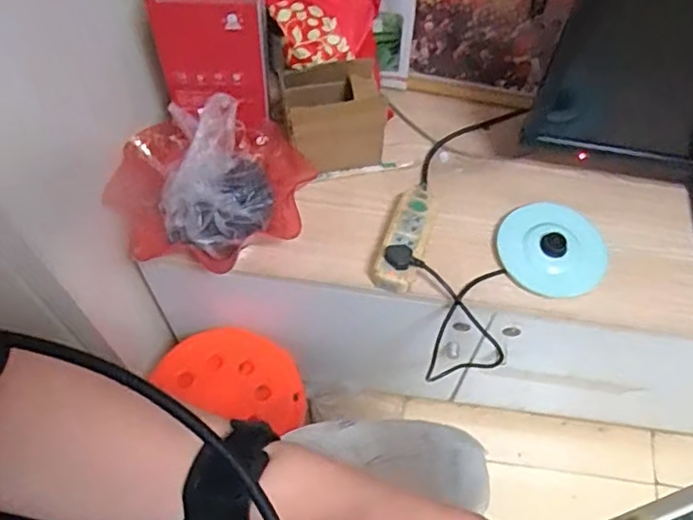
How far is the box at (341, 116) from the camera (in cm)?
85.7
